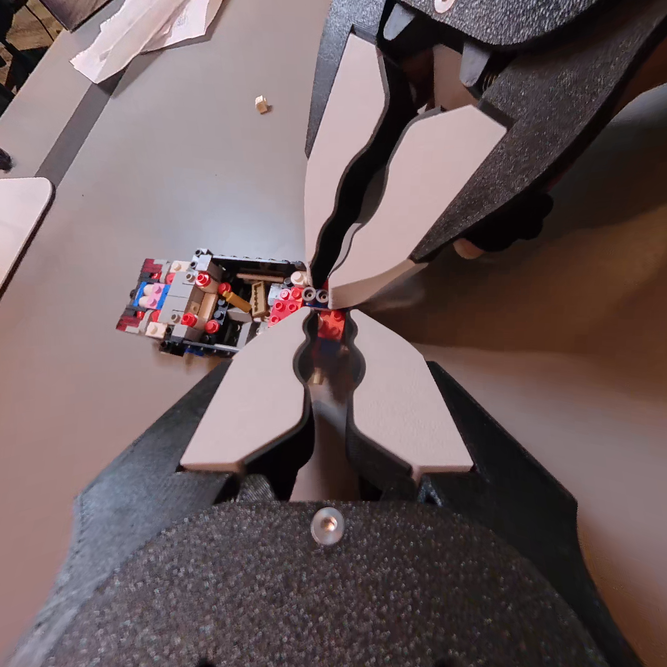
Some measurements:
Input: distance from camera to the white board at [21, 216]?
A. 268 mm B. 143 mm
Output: A.
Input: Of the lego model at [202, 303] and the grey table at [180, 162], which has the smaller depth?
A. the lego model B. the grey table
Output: A.
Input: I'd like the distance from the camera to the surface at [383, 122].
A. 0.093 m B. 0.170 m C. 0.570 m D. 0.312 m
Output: A.
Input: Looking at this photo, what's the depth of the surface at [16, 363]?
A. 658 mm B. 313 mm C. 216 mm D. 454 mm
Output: C.
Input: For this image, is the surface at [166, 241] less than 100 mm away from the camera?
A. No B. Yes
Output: A.
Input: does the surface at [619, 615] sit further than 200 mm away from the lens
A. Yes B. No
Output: B.
